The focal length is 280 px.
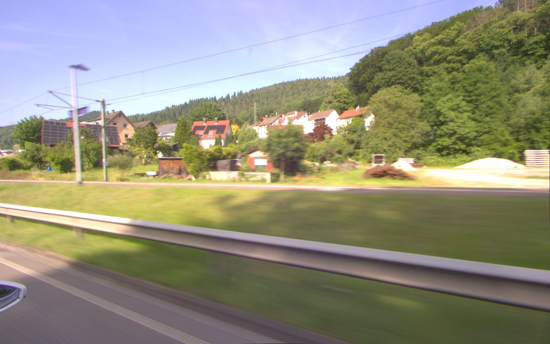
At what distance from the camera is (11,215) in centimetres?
816

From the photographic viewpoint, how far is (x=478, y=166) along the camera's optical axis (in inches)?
1775

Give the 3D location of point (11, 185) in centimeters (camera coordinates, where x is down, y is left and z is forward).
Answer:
(38, 1225, 1306)

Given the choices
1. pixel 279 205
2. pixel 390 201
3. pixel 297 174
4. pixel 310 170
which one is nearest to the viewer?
pixel 390 201

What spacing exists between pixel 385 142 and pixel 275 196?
56.7 m

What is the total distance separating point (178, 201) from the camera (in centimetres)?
751

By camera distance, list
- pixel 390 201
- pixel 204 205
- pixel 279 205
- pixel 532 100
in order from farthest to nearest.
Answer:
1. pixel 532 100
2. pixel 204 205
3. pixel 279 205
4. pixel 390 201

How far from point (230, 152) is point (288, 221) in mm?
33387

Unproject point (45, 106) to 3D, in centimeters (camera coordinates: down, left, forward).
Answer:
(-517, 1739, 2129)

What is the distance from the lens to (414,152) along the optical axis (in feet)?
191

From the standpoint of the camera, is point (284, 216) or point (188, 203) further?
point (188, 203)

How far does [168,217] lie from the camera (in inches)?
266

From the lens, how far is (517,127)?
5019 centimetres

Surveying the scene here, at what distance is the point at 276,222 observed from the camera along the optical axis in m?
5.73

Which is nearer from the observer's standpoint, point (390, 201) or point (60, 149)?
point (390, 201)

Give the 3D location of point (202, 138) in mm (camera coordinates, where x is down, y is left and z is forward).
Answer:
(-10314, 20282, 78447)

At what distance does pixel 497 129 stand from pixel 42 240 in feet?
214

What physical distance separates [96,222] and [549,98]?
67530 mm

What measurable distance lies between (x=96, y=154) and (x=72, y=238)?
50.2 metres

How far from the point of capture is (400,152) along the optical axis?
57030 millimetres

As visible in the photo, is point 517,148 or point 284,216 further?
point 517,148

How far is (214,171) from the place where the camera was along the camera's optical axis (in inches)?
1113

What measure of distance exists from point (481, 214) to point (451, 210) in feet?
1.40
